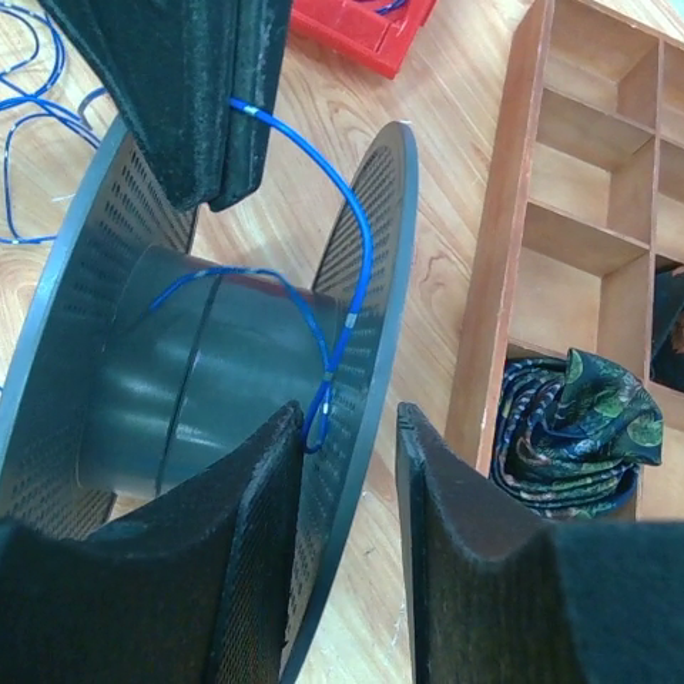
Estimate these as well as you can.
Viewed in portrait after a clockwise quarter-turn, does the wooden tray at pixel (664, 163) lie toward the top or bottom?
bottom
Does the wooden tray at pixel (664, 163) come before or after the image centre in a left-to-right scan?
after
